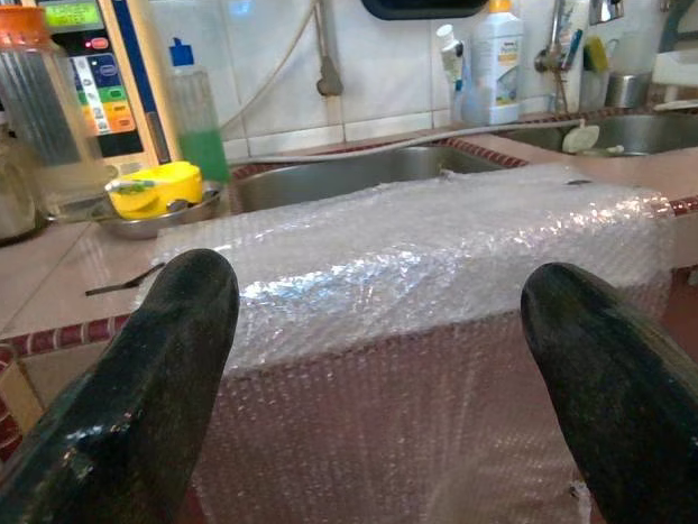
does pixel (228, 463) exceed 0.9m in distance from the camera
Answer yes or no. no
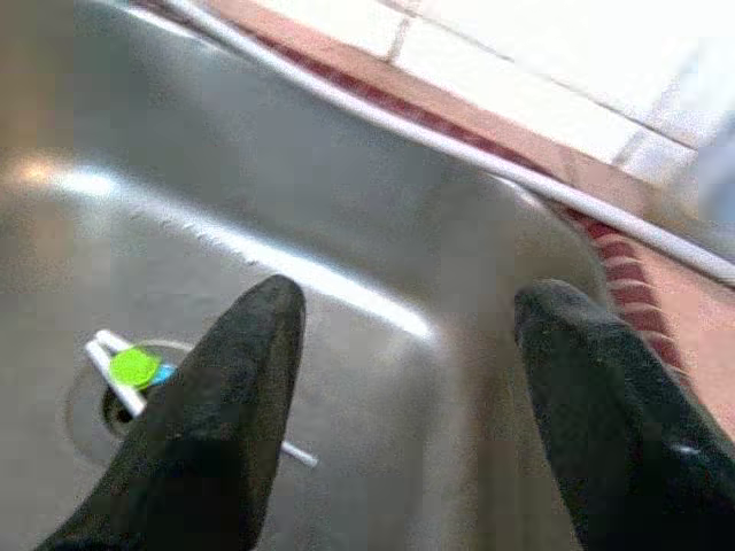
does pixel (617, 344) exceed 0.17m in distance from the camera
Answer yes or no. no
